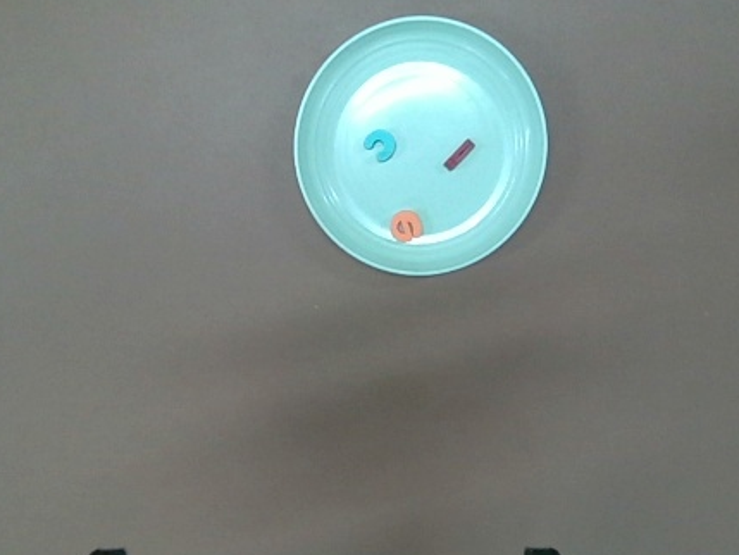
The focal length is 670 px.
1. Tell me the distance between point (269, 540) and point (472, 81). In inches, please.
roughly 17.5 inches
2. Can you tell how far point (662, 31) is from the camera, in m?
About 0.531 meters from the camera.
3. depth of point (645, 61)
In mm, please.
535 millimeters.
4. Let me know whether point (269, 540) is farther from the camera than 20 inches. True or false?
True
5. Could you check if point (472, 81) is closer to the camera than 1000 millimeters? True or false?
True
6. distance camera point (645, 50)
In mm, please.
Approximately 534 millimeters.
